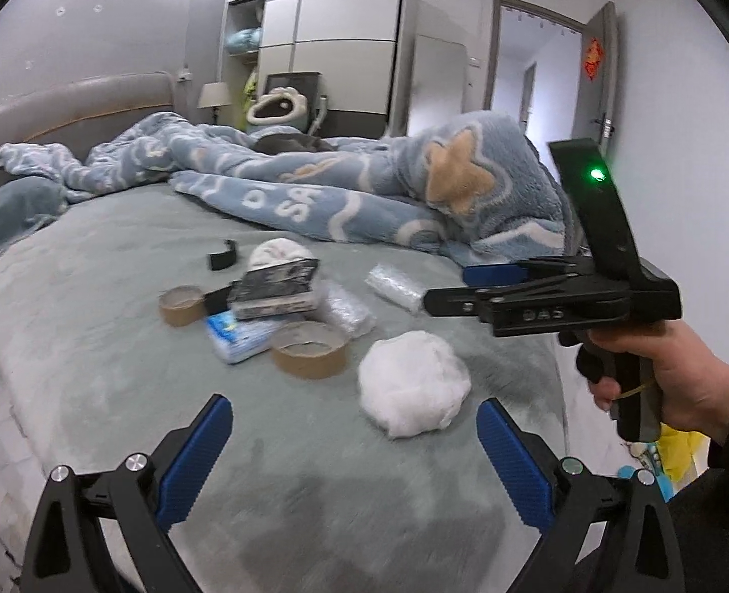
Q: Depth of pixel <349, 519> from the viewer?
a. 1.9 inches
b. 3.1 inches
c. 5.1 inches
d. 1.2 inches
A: c
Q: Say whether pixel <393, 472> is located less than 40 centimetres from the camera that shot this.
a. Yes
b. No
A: a
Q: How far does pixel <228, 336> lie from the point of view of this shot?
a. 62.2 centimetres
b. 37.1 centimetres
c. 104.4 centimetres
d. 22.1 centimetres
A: d
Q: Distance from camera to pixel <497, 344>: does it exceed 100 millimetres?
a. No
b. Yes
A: b
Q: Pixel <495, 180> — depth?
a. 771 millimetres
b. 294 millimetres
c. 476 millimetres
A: b
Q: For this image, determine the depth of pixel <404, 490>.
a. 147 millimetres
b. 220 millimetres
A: a
